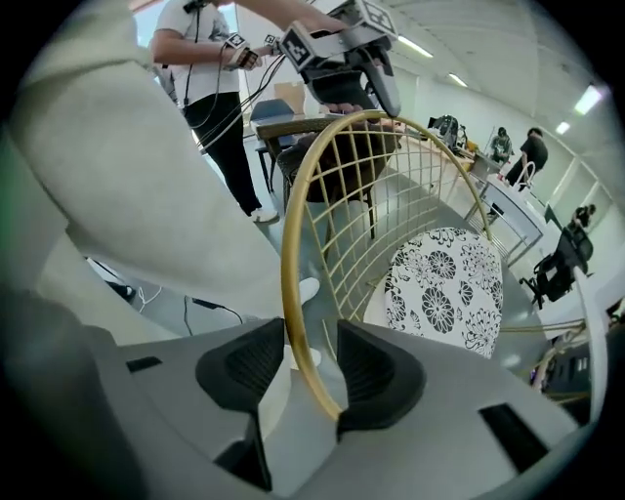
<question>In this photo, does the spot at pixel (312, 156) lie less than 90 mm from the point the shot was taken from?</question>
<answer>no</answer>
<question>How far from the camera would you say the spot at pixel (282, 118) is, in millimeters? Tell me briefly.</question>
<answer>Roughly 688 mm from the viewpoint.</answer>
<question>Which has the larger depth value, the spot at pixel (301, 187) or the spot at pixel (428, 155)? Tell me briefly.</question>
<answer>The spot at pixel (428, 155) is further.</answer>
<question>Give me the depth of the spot at pixel (390, 300). Report lengths in millimeters. Tell me briefly.</question>
<answer>Estimated at 255 mm.</answer>
<question>How far from the camera would you say the spot at pixel (280, 133) is, in millimeters? Tell me briefly.</question>
<answer>Roughly 621 mm from the viewpoint.</answer>
<question>What's the distance to the spot at pixel (312, 165) from the camera position, in millimeters? Tell me briefly.</question>
<answer>Close to 111 mm.</answer>
